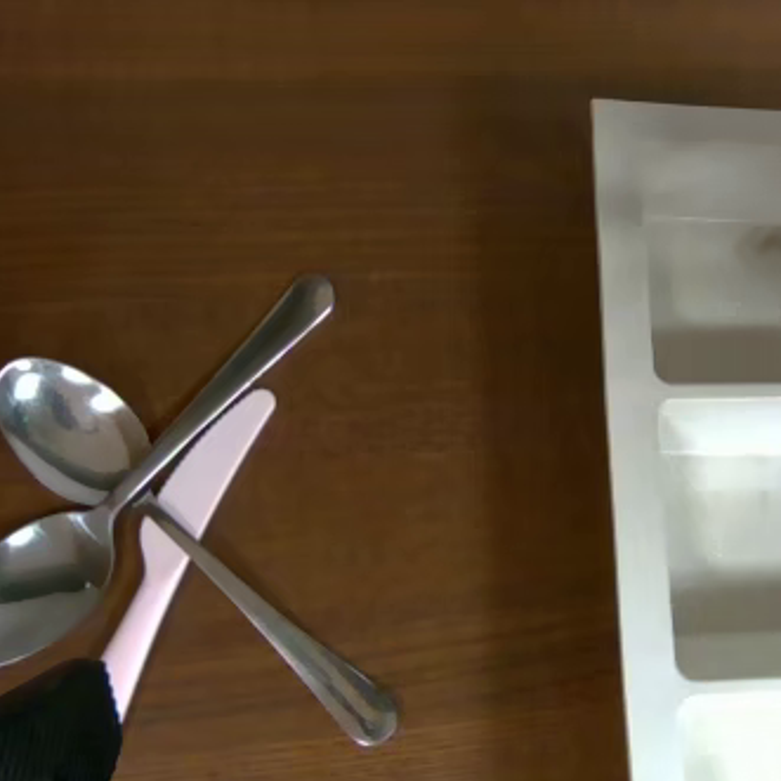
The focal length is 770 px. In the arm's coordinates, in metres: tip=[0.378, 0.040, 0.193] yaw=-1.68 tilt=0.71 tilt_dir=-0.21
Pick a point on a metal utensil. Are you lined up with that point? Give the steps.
Metal utensil: at (22, 598)
Going straight down, the gripper lands at: (430, 646)
Gap right in the image: about -0.143 m
Gap up in the image: about 0.016 m
Image right, in the arm's axes = (cos(yaw), sin(yaw)) = (cos(-1.68), sin(-1.68)) = (-0.109, -0.994)
Image up, in the arm's axes = (-sin(yaw), cos(yaw)) = (0.994, -0.109)
Move = gap right * image right + gap up * image up = -0.143 * (-0.109, -0.994) + 0.016 * (0.994, -0.109) = (0.031, 0.140) m
Goal = tip + move = (0.378, 0.040) + (0.031, 0.140) = (0.409, 0.180) m
Distance to move = sqrt(0.031^2 + 0.140^2) = 0.143 m
Lined up (within 0.02 m)? 0.143 >= 0.02, so no
